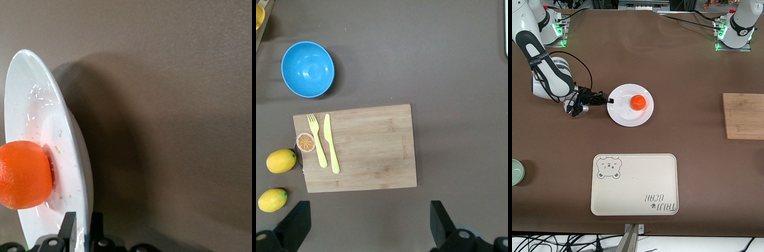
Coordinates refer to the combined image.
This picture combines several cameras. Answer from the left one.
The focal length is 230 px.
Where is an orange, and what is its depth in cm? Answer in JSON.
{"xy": [21, 174], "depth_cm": 21.0}
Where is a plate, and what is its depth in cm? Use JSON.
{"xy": [26, 89], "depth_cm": 23.1}
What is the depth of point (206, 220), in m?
0.120
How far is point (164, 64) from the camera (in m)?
0.128
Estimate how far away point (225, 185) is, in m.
0.109
